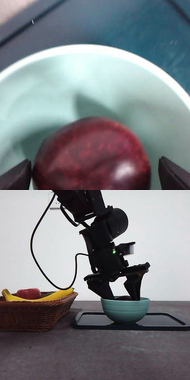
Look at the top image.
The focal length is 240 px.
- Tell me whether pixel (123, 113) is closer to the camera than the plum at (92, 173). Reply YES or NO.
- NO.
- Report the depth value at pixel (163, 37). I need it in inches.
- ~7.5 in.
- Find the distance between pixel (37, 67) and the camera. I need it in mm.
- ~124 mm.
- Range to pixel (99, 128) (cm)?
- ~10.6 cm.
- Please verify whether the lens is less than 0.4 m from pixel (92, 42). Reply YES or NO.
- YES.
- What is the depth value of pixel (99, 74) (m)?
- ~0.143 m.
